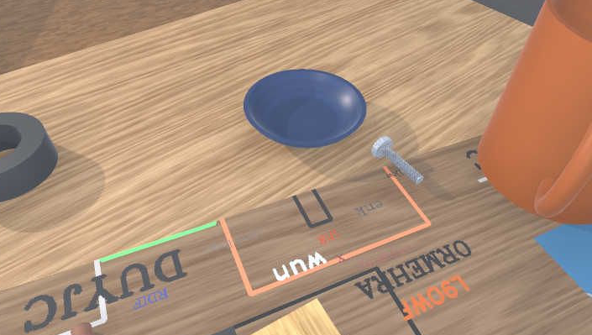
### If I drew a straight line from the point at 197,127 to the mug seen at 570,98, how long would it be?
8.4 in

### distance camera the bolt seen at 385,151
9.8 in

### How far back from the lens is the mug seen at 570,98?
7.2 in

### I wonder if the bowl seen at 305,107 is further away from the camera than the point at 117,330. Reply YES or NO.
YES

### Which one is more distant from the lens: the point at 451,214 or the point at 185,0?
The point at 185,0

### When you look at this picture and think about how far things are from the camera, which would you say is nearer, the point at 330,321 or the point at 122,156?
The point at 330,321

